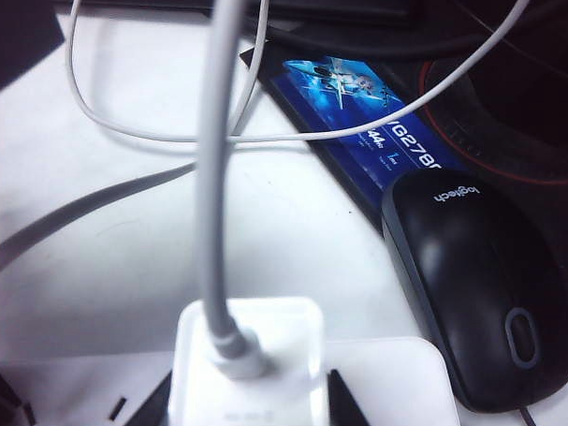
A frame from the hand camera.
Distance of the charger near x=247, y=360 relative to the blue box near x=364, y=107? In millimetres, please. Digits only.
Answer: 166
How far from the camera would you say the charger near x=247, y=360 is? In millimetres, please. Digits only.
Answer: 83
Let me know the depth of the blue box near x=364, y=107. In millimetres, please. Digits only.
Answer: 218
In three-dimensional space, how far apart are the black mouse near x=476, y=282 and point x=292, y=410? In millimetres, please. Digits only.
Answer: 94
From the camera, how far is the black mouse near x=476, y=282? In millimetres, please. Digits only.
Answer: 151
